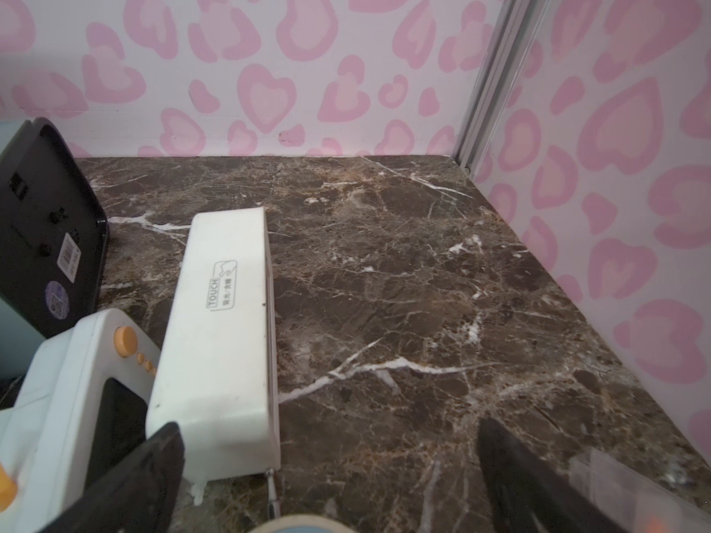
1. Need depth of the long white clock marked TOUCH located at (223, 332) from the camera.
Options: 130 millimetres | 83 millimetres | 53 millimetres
130 millimetres
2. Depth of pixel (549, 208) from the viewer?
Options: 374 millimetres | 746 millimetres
374 millimetres
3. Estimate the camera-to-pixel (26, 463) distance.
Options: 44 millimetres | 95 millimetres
95 millimetres
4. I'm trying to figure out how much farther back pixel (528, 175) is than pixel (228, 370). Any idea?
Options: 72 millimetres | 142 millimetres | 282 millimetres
282 millimetres
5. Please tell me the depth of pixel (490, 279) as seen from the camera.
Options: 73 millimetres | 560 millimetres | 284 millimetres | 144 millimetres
284 millimetres
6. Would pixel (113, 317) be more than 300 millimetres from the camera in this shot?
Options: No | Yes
No
